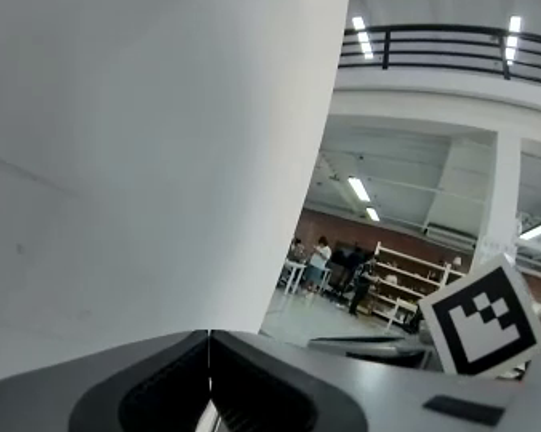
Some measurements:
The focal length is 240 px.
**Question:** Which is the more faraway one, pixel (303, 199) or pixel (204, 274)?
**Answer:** It's pixel (303, 199).

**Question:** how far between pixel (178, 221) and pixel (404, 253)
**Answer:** My estimate is 6.720 meters.

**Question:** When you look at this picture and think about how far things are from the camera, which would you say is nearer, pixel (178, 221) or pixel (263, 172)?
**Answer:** Going with pixel (178, 221).

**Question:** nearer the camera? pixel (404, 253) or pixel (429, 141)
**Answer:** Pixel (429, 141) is in front.

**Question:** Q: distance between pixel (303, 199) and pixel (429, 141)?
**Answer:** Around 3.129 meters.

